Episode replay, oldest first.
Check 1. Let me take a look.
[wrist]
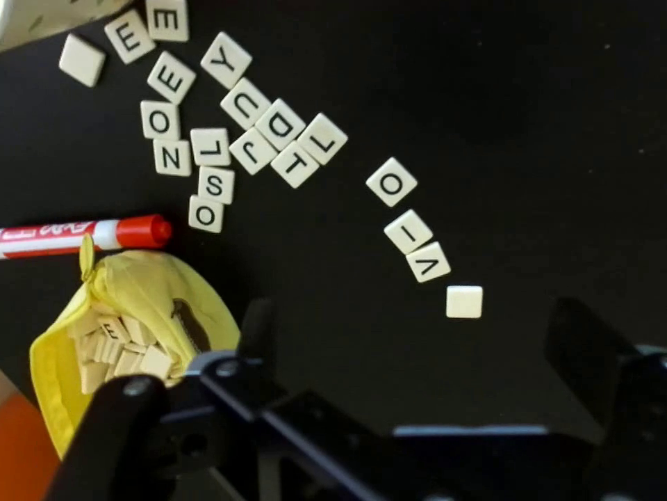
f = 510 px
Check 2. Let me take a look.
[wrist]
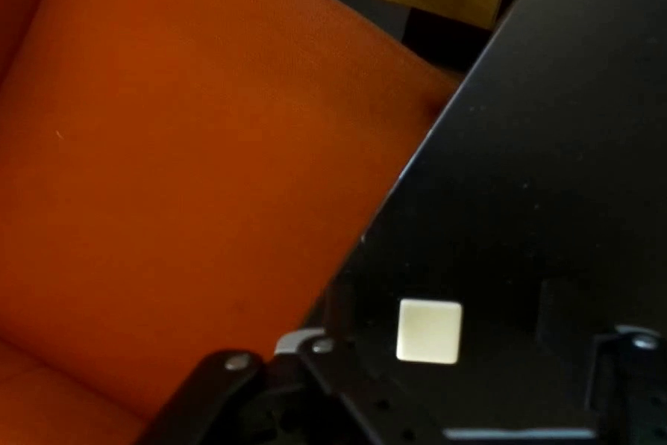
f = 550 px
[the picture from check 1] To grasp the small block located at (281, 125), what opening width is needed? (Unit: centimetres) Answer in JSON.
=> {"result_cm": 1.9}
